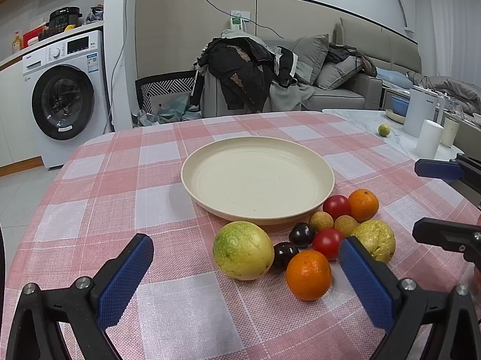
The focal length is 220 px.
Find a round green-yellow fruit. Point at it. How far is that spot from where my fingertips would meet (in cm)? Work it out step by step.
Where the fingertips would meet: at (244, 229), depth ≈ 13.1 cm
Round green-yellow fruit: at (243, 250), depth ≈ 15.2 cm
Ahead = object depth - fingertip depth = 15.2 - 13.1 = 2.1 cm
Right of the fingertips ≈ -0.1 cm
Down from the fingertips ≈ 2.2 cm
Straight-line distance = √(ahead² + right² + down²) = √(2.1² + (-0.1)² + 2.2²) = 3.0 cm
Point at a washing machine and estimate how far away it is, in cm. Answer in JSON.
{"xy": [65, 97], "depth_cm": 109.8}
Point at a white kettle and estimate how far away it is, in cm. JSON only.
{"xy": [418, 111], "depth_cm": 72.4}
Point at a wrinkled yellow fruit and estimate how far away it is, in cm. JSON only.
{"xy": [376, 239], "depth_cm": 15.2}
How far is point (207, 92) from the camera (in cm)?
134.3
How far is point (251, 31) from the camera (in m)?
1.641
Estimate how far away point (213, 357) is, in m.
0.112
